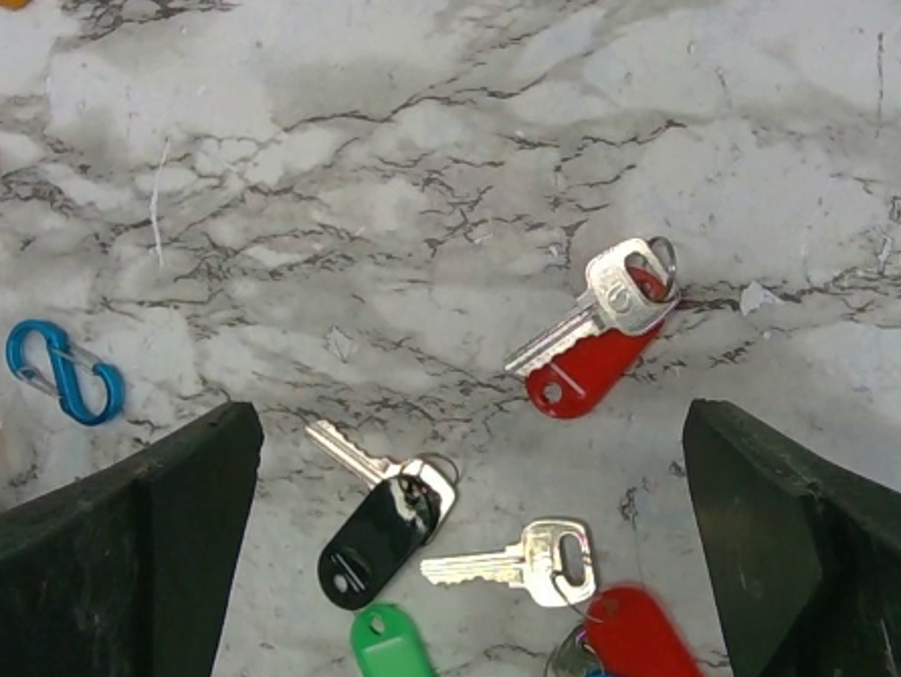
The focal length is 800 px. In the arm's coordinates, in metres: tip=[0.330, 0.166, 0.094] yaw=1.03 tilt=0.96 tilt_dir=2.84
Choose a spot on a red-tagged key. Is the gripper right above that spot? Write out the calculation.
Red-tagged key: at (635, 639)
Going straight down, the gripper lands at: (564, 394)
Error right in the image ≈ 0.019 m
Error up in the image ≈ -0.067 m
Image right, in the arm's axes = (cos(yaw), sin(yaw)) = (cos(1.03), sin(1.03)) = (0.515, 0.857)
Image up, in the arm's axes = (-sin(yaw), cos(yaw)) = (-0.857, 0.515)
Move = error right × image right + error up × image up = 0.019 × (0.515, 0.857) + (-0.067) × (-0.857, 0.515) = (0.067, -0.018) m
New position = tip + move = (0.330, 0.166) + (0.067, -0.018) = (0.397, 0.148) m
Length of the move = √(0.067² + (-0.018)²) = 0.069 m
Lined up (within 0.02 m)? 0.069 ≥ 0.02, so no
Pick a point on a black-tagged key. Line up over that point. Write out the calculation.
Black-tagged key: at (396, 516)
Going straight down, the gripper lands at: (564, 394)
Error right in the image ≈ -0.051 m
Error up in the image ≈ -0.036 m
Image right, in the arm's axes = (cos(yaw), sin(yaw)) = (cos(1.03), sin(1.03)) = (0.515, 0.857)
Image up, in the arm's axes = (-sin(yaw), cos(yaw)) = (-0.857, 0.515)
Move = error right × image right + error up × image up = -0.051 × (0.515, 0.857) + (-0.036) × (-0.857, 0.515) = (0.005, -0.062) m
New position = tip + move = (0.330, 0.166) + (0.005, -0.062) = (0.335, 0.104) m
Length of the move = √(0.005² + (-0.062)²) = 0.062 m
Lined up already (within 0.02 m)? 0.062 ≥ 0.02, so no
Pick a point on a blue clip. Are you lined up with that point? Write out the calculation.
Blue clip: at (65, 356)
Going straight down, the gripper lands at: (564, 394)
Error right in the image ≈ -0.174 m
Error up in the image ≈ 0.011 m
Image right, in the arm's axes = (cos(yaw), sin(yaw)) = (cos(1.03), sin(1.03)) = (0.515, 0.857)
Image up, in the arm's axes = (-sin(yaw), cos(yaw)) = (-0.857, 0.515)
Move = error right × image right + error up × image up = -0.174 × (0.515, 0.857) + 0.011 × (-0.857, 0.515) = (-0.099, -0.143) m
New position = tip + move = (0.330, 0.166) + (-0.099, -0.143) = (0.231, 0.023) m
Length of the move = √((-0.099)² + (-0.143)²) = 0.174 m
Lined up (within 0.02 m)? 0.174 ≥ 0.02, so no
